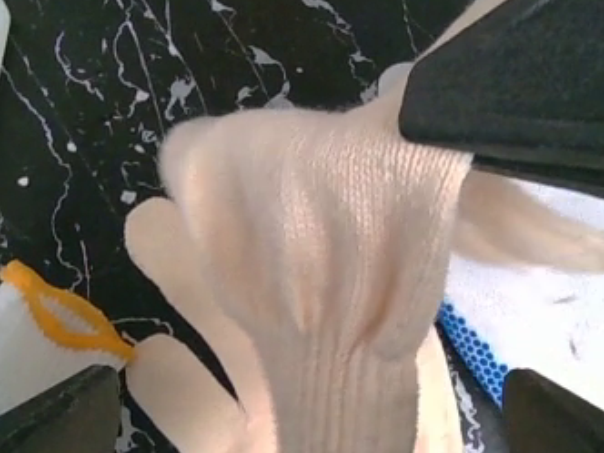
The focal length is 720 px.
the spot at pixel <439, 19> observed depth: 0.351m.
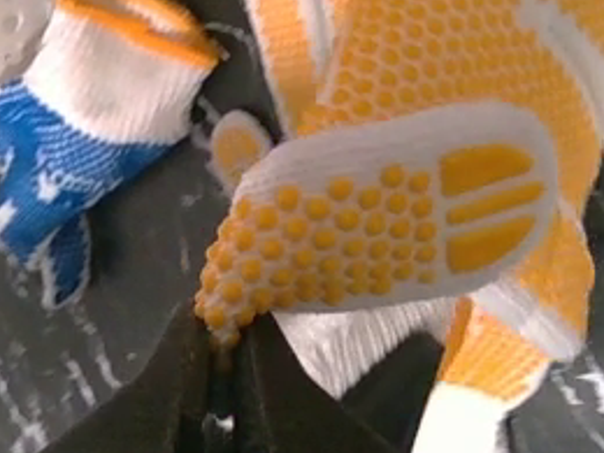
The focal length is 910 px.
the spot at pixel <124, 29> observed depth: 0.355m.
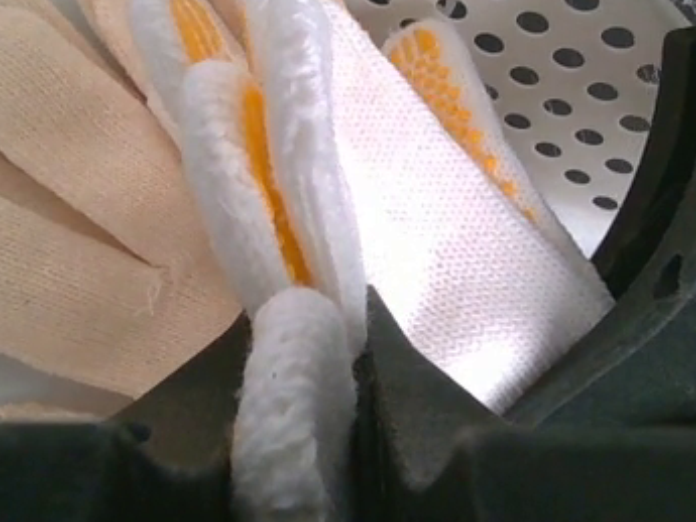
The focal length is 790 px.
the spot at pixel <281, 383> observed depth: 0.092m.
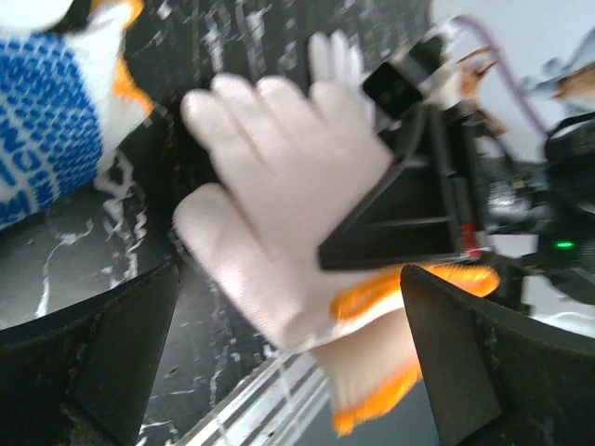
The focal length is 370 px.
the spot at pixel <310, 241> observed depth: 0.200m.
